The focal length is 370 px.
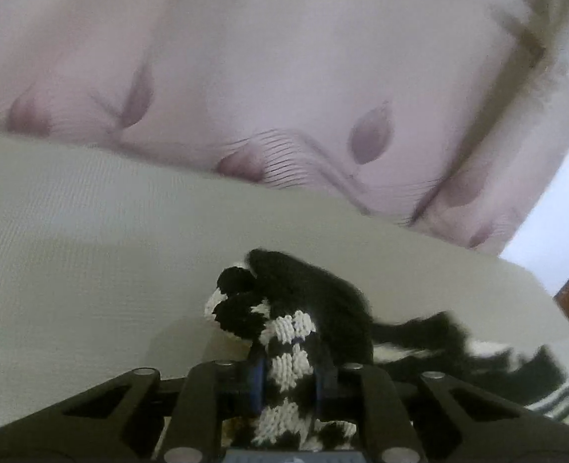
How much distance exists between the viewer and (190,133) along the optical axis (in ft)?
1.16

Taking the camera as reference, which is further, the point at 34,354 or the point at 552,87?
the point at 552,87

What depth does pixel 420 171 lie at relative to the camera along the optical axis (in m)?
0.49

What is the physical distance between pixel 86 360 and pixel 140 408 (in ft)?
0.46

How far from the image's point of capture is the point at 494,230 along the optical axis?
59.9 centimetres

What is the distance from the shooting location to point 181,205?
34.4cm

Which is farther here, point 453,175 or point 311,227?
point 453,175

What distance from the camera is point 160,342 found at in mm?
217

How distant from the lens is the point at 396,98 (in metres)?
0.41

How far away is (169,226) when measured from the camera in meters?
0.31

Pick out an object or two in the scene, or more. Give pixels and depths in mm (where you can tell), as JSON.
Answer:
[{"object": "knitted garment", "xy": [298, 327]}, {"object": "cushion", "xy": [49, 252], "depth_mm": 232}, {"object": "pink curtain", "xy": [273, 53], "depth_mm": 326}]

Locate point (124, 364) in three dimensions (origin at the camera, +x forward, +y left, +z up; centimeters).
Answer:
(19.4, 9.5, -7.6)

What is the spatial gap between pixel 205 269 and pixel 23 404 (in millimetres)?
174

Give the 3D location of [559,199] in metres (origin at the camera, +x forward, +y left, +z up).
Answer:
(0.601, -0.556, 0.076)

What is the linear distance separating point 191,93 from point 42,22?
16.8cm

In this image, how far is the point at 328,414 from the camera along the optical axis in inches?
3.69

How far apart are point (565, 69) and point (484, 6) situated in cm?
16.9

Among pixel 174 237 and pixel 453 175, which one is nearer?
pixel 174 237
